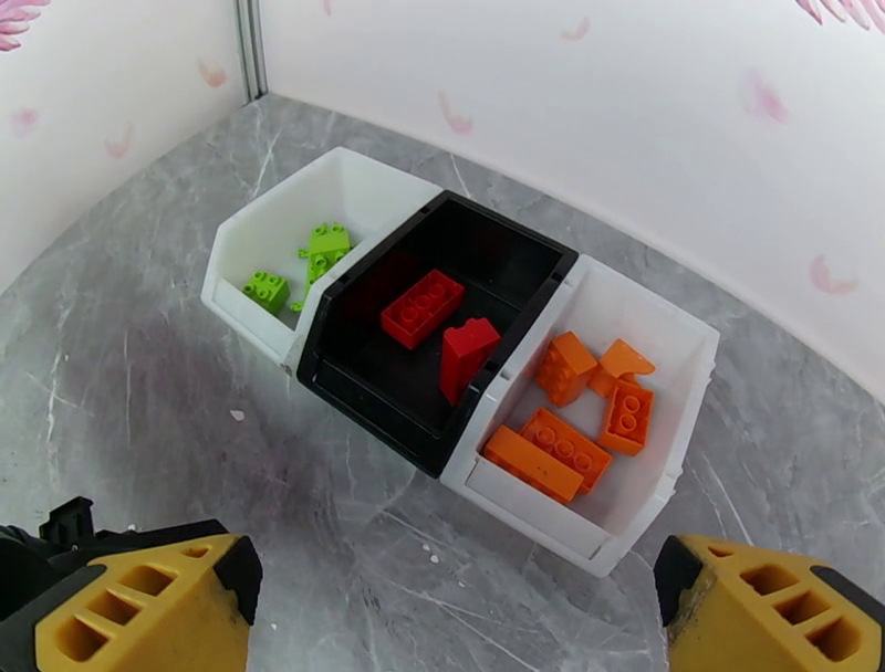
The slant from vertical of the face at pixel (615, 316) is 4 degrees.
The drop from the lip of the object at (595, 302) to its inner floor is 8 centimeters.
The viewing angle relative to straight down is 36 degrees.
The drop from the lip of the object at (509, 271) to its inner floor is 8 centimeters.
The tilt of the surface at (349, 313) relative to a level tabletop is 89 degrees.
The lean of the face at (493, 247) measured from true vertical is 1 degree.
